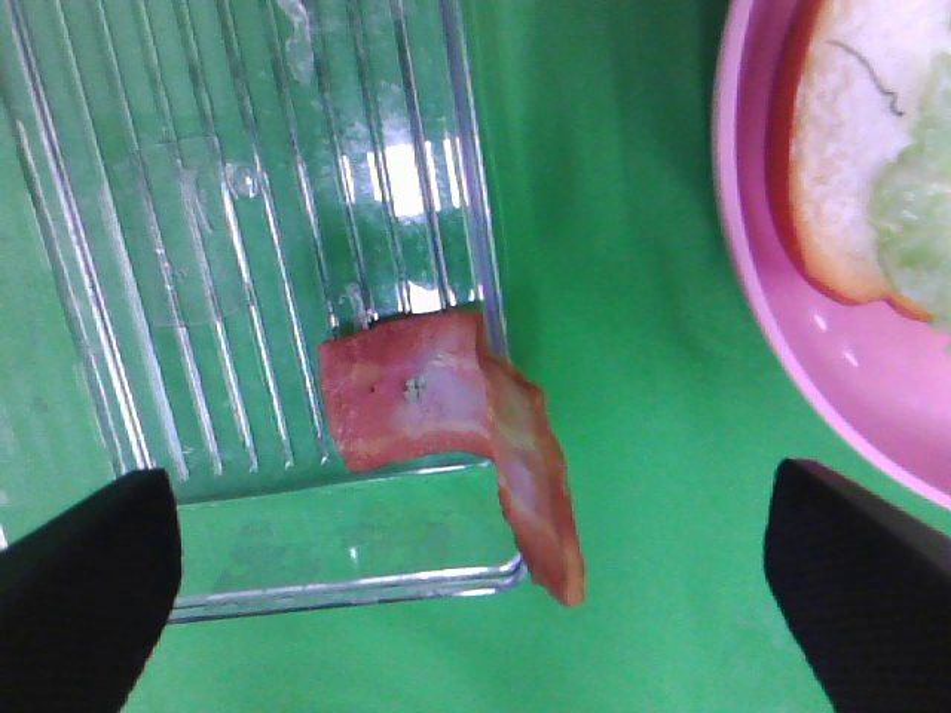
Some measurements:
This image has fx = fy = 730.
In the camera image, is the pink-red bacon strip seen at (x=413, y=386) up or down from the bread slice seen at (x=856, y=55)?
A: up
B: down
B: down
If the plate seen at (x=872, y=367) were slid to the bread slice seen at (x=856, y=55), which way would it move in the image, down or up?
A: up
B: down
A: up
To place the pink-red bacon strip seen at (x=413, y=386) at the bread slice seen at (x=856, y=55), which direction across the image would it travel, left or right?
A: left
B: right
B: right
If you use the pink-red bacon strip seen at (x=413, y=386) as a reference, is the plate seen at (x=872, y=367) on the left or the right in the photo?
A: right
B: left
A: right
